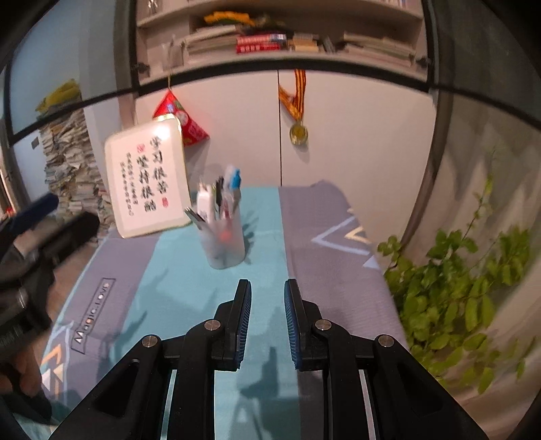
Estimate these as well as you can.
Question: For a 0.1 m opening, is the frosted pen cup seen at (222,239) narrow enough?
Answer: Yes

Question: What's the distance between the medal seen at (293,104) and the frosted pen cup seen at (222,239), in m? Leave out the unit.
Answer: 0.469

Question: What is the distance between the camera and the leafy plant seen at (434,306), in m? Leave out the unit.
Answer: 0.363

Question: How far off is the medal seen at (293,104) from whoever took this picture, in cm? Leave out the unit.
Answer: 52.7

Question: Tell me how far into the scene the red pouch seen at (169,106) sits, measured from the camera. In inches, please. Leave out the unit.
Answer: 19.3

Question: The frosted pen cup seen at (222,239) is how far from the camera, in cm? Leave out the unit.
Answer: 29.1

